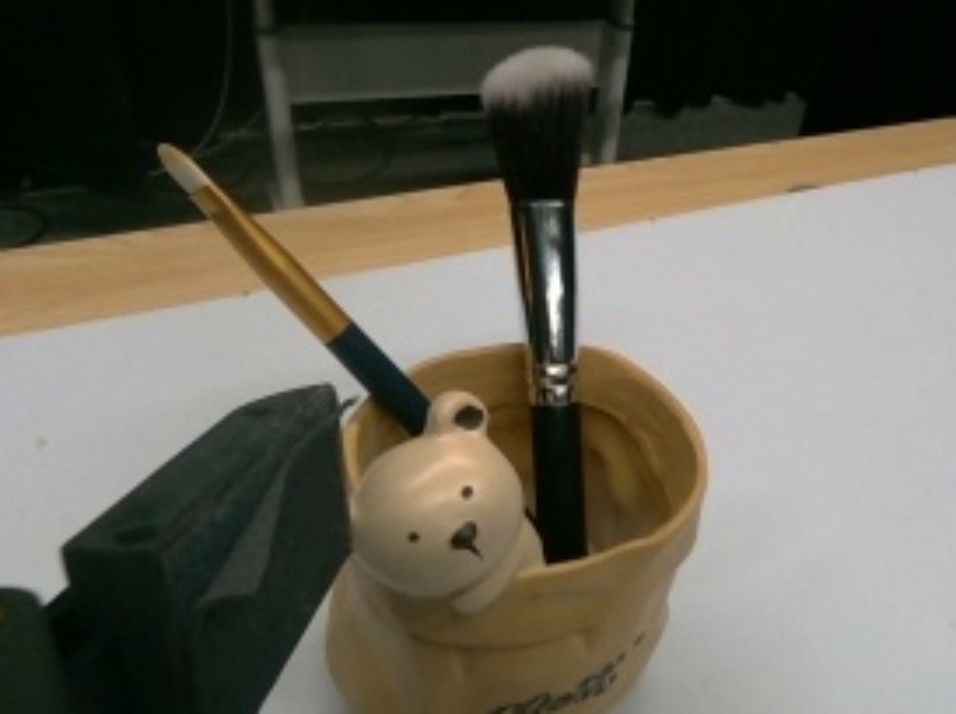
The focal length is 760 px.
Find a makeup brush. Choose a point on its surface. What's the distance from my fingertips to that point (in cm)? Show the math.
Where the fingertips would meet: at (659, 433), depth ≈ 11.2 cm
Makeup brush: at (541, 82), depth ≈ 16.3 cm
Ahead = object depth - fingertip depth = 16.3 - 11.2 = 5.1 cm
Right of the fingertips ≈ -2.1 cm
Down from the fingertips ≈ -7.3 cm
Straight-line distance = sqrt(ahead^2 + right^2 + down^2) = sqrt(5.1^2 + (-2.1)^2 + (-7.3)^2) = 9.1 cm
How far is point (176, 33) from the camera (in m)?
1.43
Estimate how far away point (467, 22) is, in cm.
157.1
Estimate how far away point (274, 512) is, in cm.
7.4
